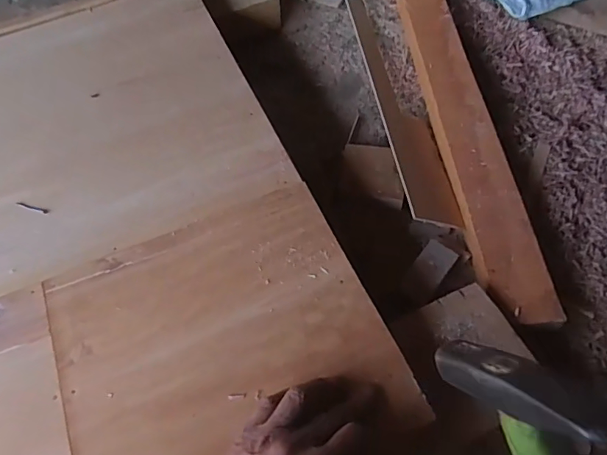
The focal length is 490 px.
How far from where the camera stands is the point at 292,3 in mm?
815

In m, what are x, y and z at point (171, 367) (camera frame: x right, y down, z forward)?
(-0.115, 0.121, 0.423)

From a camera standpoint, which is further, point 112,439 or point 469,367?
point 112,439

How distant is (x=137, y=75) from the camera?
60.8 cm

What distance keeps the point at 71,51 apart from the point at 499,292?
0.601m

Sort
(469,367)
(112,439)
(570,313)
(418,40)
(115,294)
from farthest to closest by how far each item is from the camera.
1. (418,40)
2. (570,313)
3. (115,294)
4. (112,439)
5. (469,367)

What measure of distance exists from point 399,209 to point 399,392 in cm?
23.7

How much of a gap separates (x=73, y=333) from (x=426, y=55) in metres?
0.562

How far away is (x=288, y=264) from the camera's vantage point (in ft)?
1.534

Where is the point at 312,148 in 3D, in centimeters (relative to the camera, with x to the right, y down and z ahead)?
(1.2, -10.8, 66.3)

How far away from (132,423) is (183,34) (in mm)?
486

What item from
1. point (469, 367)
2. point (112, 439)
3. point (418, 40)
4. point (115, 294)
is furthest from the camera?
point (418, 40)

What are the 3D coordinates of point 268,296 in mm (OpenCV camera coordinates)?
(-32, 64, 453)

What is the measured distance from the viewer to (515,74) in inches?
28.00

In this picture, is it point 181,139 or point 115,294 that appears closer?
point 115,294

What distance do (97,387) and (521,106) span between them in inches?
24.53

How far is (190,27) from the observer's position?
0.651 m

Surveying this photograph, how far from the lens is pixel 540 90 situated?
0.698m

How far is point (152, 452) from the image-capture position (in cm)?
38.8

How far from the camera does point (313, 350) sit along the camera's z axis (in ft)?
1.400

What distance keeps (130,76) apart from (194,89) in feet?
0.289

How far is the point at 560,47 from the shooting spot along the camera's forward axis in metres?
0.728

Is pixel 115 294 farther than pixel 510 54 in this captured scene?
No
